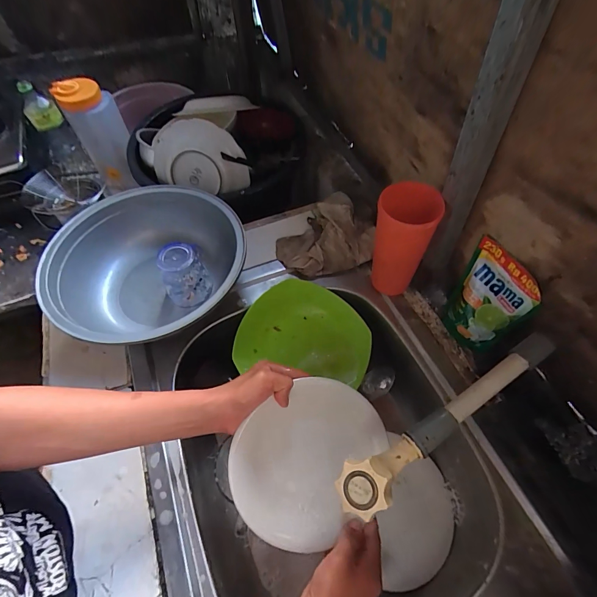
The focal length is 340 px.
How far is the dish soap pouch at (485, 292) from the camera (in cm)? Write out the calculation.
Endpoints: (518, 261), (452, 336)
Actual size ≈ 14.7 cm
Size in pixels = sqrt((518 - 452)^2 + (336 - 261)^2) = 100 px
Depth = focal length * actual size / size in pixels = 340 * 14.7 / 100 = 50.0 cm
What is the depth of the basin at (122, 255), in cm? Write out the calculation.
Endpoints: (38, 264), (243, 264)
Actual size ≈ 34.1 cm
Size in pixels = 243 - 38 = 205 px
Depth = focal length * actual size / size in pixels = 340 * 34.1 / 205 = 56.6 cm
